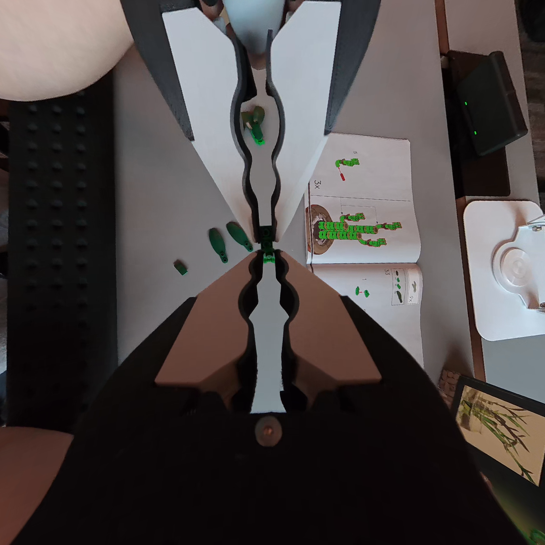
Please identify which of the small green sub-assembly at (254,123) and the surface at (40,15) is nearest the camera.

I'd say the surface at (40,15).

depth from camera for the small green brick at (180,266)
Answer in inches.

Close to 11.2 inches.

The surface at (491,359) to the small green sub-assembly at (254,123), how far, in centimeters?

The distance is about 50.8 centimeters.

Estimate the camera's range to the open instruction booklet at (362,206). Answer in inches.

I'd say 13.4 inches.

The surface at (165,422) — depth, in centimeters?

Approximately 5.5 centimeters.

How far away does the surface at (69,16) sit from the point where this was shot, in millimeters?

It's roughly 178 millimeters from the lens.

